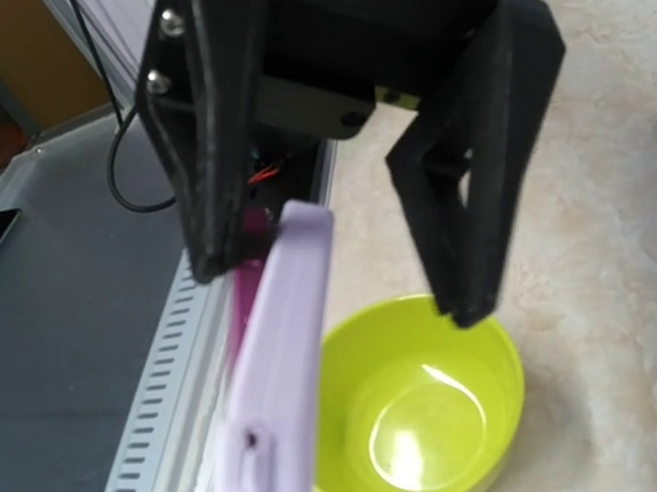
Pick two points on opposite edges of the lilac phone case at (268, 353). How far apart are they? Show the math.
Physical size ≈ 1.2 cm
Edge pixels: (240, 351), (319, 359)
Apparent size = sqrt((319 - 240)^2 + (359 - 351)^2) = 79 px
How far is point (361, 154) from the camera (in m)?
0.50
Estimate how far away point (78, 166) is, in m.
0.76
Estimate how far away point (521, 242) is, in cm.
35.7
